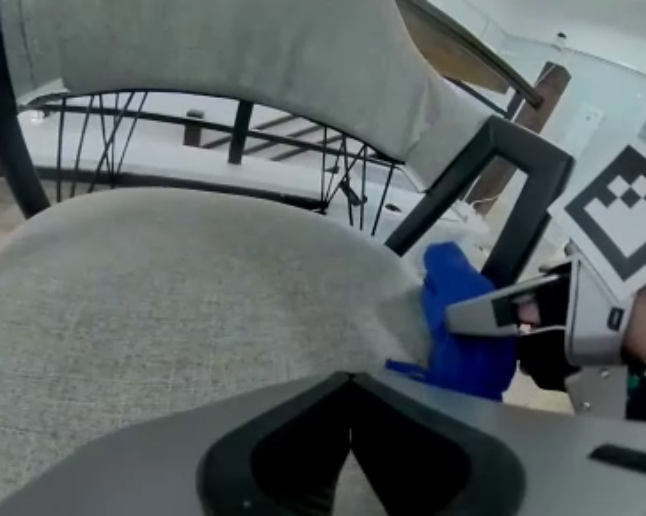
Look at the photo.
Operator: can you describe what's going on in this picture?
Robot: a gripper camera looks over a grey chair while another hand-held gripper on the right pinches a bright blue cloth by the armrest.
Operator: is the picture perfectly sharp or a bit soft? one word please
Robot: soft
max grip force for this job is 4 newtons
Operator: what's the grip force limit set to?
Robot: 4 newtons
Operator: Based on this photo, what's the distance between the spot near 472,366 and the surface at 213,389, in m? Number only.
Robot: 0.170
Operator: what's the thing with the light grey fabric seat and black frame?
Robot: an upholstered chair
